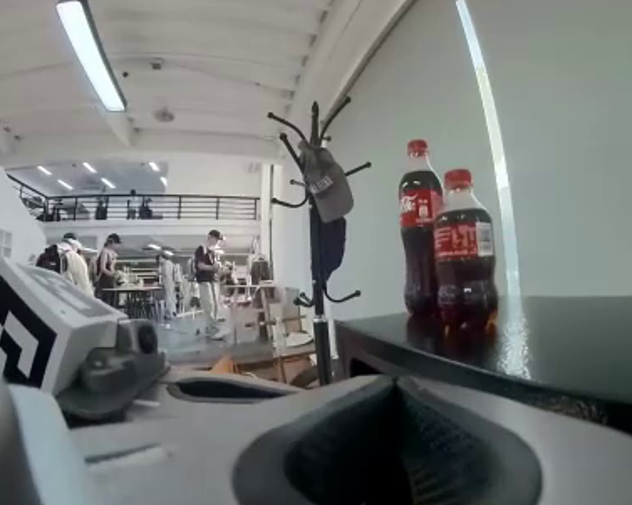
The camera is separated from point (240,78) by 7.0 feet.
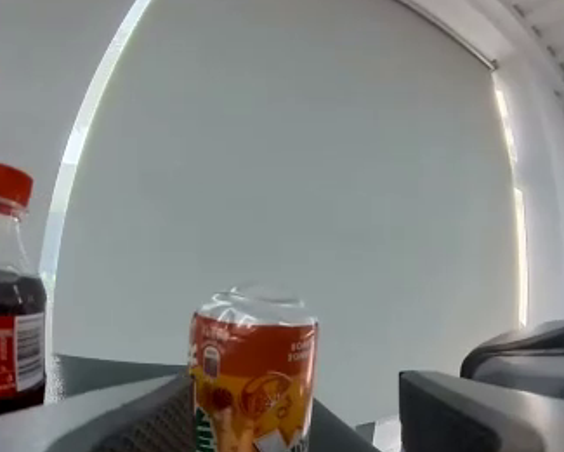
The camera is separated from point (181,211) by 1.9 feet.
